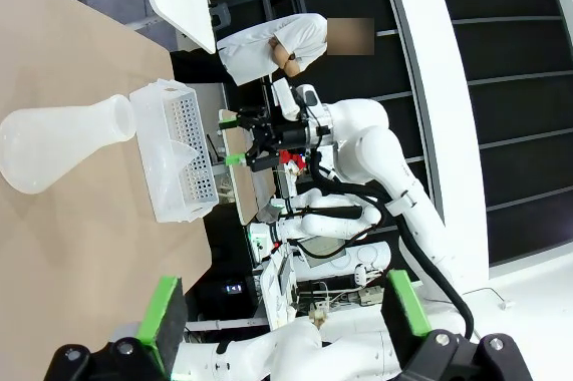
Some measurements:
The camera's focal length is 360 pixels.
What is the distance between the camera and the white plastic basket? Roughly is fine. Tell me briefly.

The distance from the camera to the white plastic basket is 84 centimetres.

